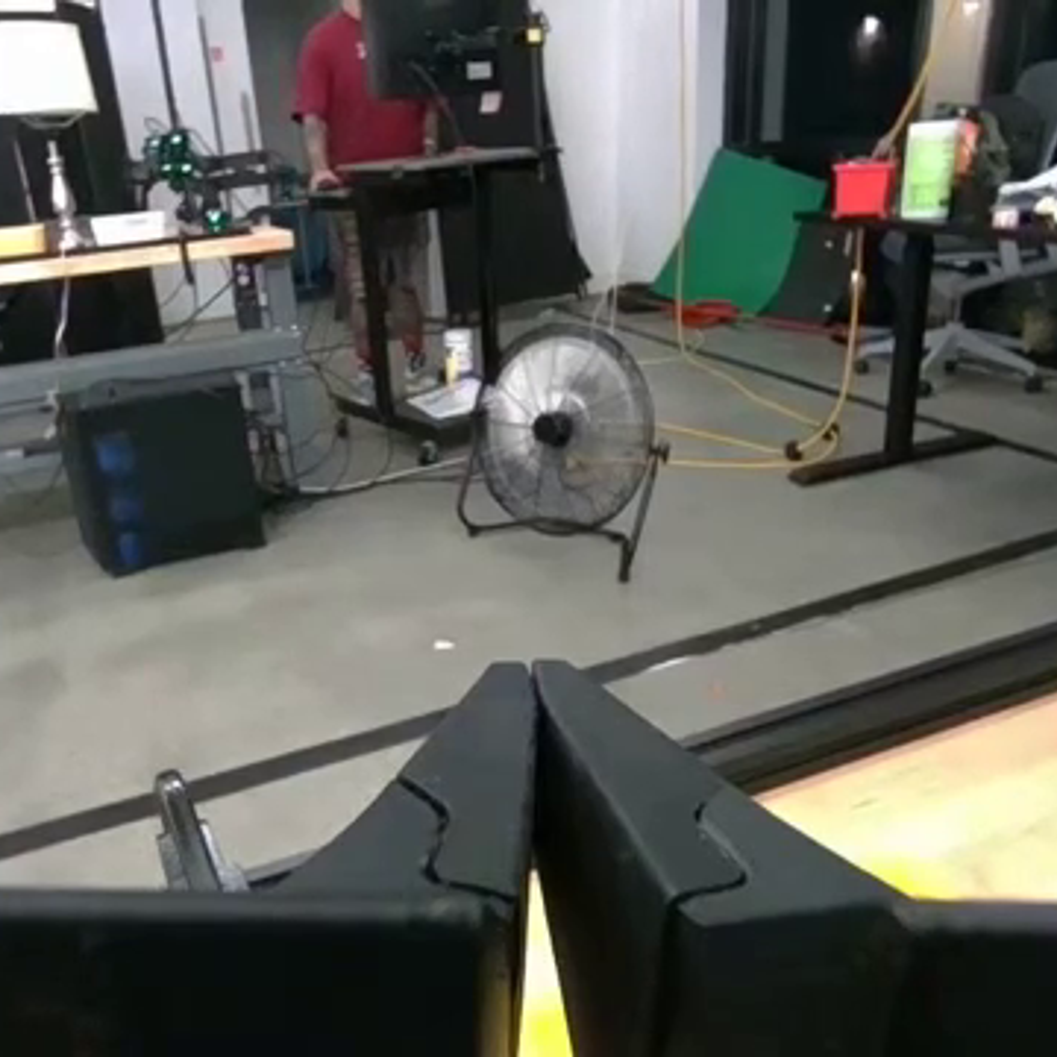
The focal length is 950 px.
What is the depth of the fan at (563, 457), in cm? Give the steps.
Physical span ~ 50.6 cm
Edges: (542, 528), (601, 331)
Span in pixels = sqrt((601 - 542)**2 + (528 - 331)**2) = 206 px
Depth = focal length * physical span / span in pixels = 950 * 50.6 / 206 = 233.3 cm
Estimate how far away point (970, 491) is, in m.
2.591
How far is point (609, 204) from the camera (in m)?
4.758
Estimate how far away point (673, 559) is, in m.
2.376
